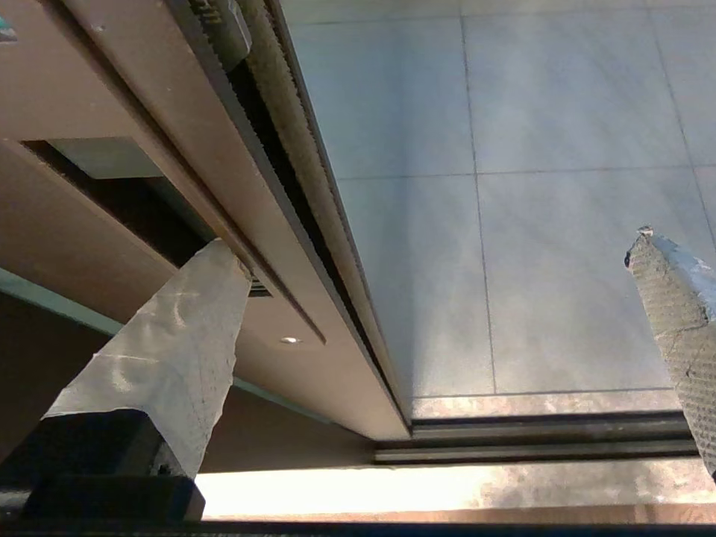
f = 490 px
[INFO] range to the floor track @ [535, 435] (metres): 1.03
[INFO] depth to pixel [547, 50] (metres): 1.41
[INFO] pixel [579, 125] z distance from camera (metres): 1.31
